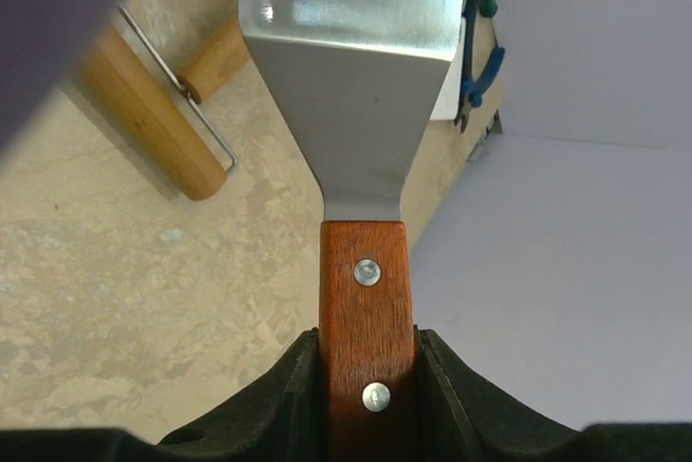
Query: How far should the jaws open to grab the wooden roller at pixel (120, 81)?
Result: roughly 3cm
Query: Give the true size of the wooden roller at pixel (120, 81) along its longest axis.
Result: roughly 9cm
